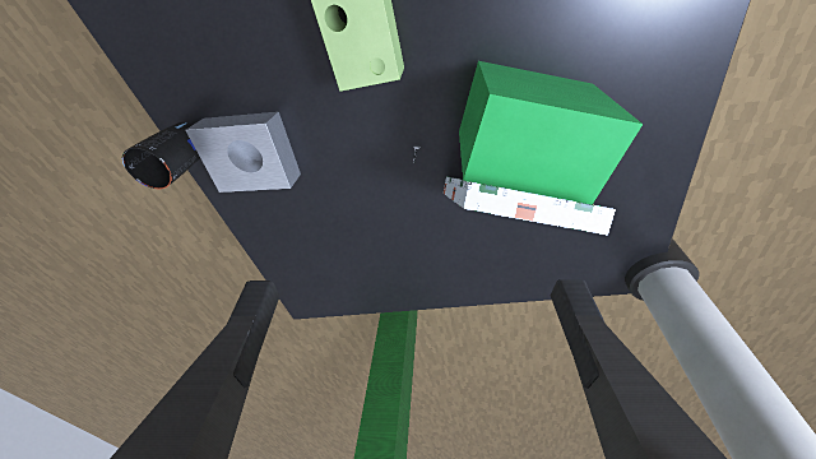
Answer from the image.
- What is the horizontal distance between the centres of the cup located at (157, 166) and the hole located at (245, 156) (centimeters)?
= 9.1
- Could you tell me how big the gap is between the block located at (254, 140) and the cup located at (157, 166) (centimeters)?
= 0.7
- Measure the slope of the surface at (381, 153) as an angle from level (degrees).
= 0
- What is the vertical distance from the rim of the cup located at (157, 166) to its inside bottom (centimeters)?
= 7.7
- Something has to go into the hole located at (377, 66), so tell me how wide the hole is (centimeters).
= 1.5
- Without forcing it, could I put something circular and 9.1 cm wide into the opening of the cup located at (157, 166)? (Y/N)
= N
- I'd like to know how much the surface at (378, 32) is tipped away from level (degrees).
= 0
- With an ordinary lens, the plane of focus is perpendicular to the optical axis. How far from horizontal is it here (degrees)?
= 39
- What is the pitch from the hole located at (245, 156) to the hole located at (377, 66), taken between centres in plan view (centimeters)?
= 19.7
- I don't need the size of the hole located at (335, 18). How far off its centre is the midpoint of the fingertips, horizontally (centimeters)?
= 9.8
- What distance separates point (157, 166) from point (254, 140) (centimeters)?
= 13.2
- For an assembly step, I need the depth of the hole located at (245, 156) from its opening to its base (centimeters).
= 3.1
